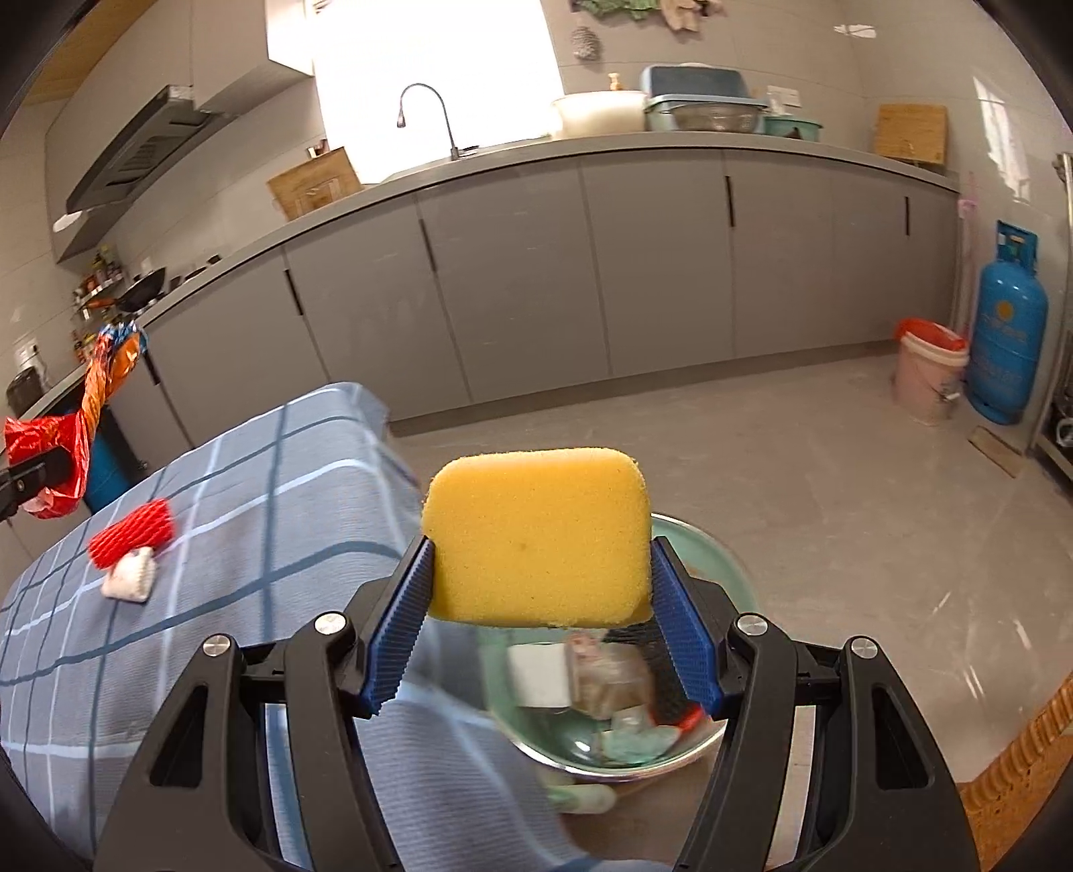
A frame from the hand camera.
Q: From where this photo was taken, how far away is the pale green bowl at column 711, row 564? (Unit: centimetres) Round it. Don't guess: give "null" if it isn't shown.
A: 31 centimetres
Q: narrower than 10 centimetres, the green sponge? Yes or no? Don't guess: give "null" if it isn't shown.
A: null
Q: Where in the image can you see the yellow sponge? Don't guess: give "null" if it isn't shown.
A: column 537, row 534
